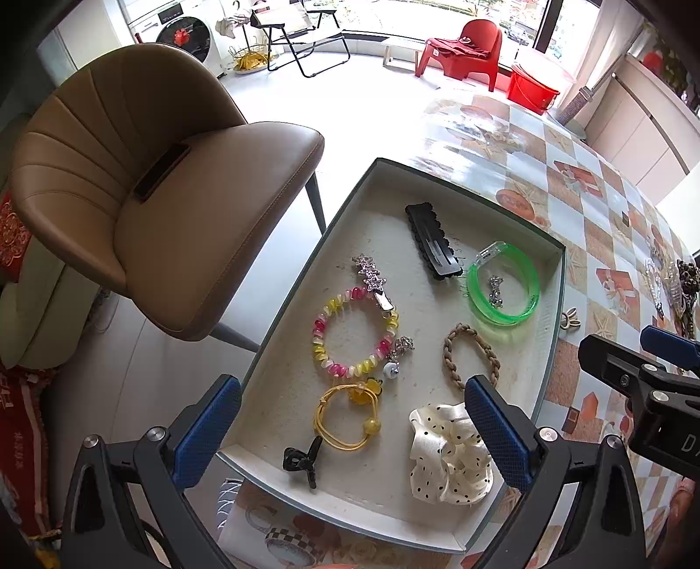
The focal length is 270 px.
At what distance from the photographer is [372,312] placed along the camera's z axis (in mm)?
216

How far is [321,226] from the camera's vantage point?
797mm

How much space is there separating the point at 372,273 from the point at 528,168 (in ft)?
0.901

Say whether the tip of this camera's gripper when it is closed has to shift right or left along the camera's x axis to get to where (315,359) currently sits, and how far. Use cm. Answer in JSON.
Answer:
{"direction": "left", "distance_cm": 2.9}

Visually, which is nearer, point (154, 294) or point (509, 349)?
point (509, 349)

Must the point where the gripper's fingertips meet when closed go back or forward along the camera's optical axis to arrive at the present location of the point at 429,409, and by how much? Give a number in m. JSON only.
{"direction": "forward", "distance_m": 0.039}

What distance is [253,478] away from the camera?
0.151m

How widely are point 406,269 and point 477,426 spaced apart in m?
0.156

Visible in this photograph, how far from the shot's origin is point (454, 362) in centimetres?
20.2

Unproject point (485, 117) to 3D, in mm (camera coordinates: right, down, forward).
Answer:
(203, -278, 306)

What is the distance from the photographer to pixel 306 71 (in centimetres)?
130.3

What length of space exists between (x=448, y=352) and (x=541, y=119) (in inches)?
18.10

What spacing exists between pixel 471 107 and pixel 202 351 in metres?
0.960

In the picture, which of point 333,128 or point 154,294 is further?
point 333,128

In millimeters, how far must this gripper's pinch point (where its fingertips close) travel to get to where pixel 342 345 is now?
78

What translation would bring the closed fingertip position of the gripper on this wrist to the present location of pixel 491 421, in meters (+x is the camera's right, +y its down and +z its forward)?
(0.050, 0.009, -0.049)

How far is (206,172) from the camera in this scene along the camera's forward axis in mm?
437

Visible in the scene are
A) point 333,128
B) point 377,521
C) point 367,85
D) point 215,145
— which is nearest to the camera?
point 377,521

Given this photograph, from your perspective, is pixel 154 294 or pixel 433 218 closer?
pixel 433 218

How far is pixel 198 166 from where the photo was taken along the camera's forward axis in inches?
17.52

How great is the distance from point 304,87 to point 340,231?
160.6cm

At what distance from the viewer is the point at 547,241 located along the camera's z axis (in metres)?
0.209

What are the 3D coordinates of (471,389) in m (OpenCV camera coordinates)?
(0.050, 0.038, 0.101)

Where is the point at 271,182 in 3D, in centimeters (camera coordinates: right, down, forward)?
(-14.2, -20.4, 42.5)

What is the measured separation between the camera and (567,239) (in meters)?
0.244

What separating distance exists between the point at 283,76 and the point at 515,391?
202.4 cm

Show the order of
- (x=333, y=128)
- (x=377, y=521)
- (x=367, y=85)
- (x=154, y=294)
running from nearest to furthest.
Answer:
(x=377, y=521) < (x=154, y=294) < (x=333, y=128) < (x=367, y=85)
